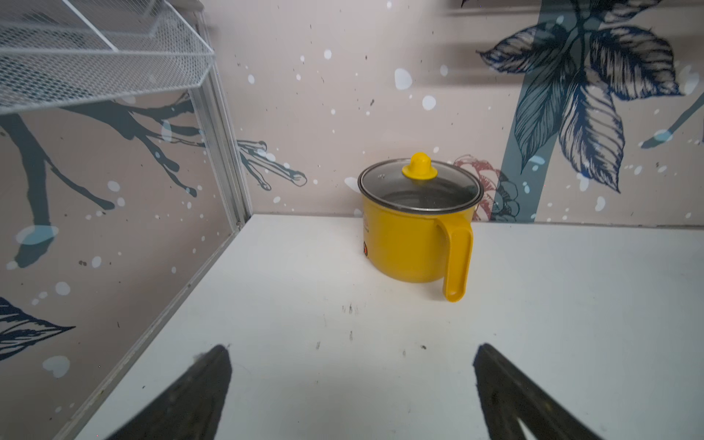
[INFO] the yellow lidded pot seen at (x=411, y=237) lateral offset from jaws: 8 centimeters to the right.
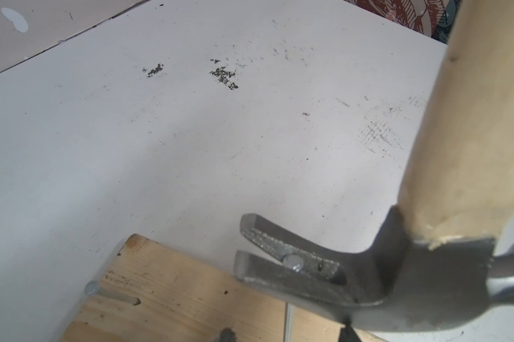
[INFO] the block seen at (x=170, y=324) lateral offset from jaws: 7 centimeters to the left.
